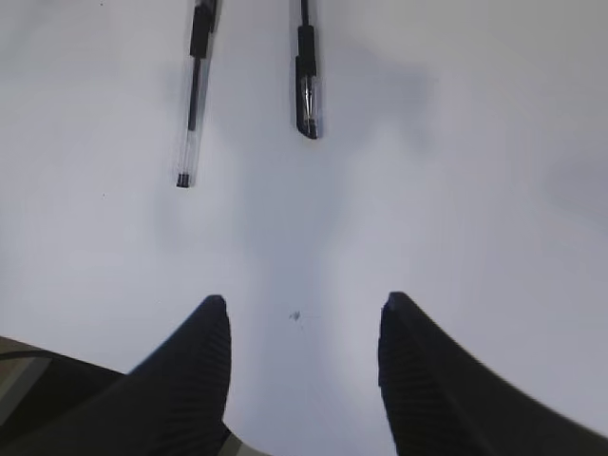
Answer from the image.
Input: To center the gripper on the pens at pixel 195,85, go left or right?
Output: left
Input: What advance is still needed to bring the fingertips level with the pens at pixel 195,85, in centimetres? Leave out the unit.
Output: 20.8
